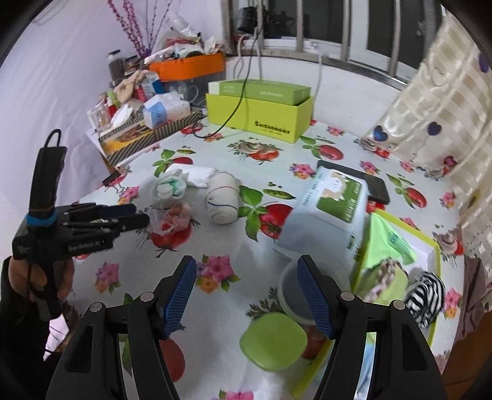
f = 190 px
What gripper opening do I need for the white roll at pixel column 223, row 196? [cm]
5 centimetres.
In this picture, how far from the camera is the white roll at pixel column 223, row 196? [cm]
25 centimetres.
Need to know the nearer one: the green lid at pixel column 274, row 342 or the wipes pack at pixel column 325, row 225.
The green lid.
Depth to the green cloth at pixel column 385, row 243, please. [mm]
208 millimetres.
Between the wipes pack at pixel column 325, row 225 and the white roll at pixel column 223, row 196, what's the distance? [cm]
14 centimetres.
